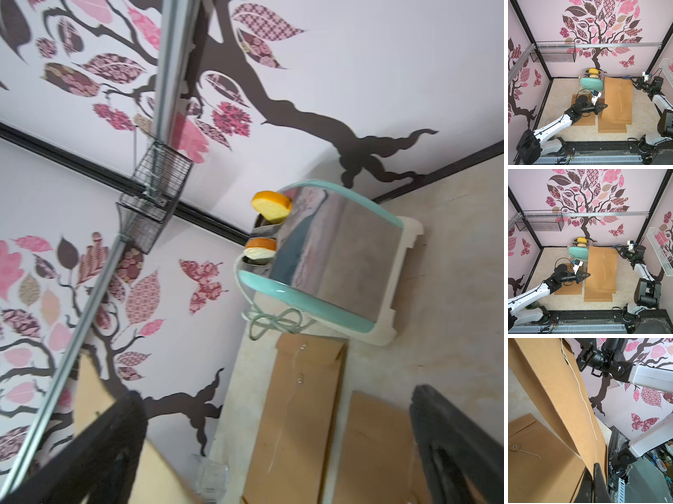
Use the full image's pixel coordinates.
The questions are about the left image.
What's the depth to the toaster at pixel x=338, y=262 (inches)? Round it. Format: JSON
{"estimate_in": 14}
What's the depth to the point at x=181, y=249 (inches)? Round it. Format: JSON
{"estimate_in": 39}
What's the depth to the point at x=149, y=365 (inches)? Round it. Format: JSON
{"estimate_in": 35}
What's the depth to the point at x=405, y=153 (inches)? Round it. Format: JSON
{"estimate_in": 17}
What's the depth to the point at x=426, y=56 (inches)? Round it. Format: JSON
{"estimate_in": 12}
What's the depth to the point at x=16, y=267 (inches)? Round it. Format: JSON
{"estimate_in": 32}
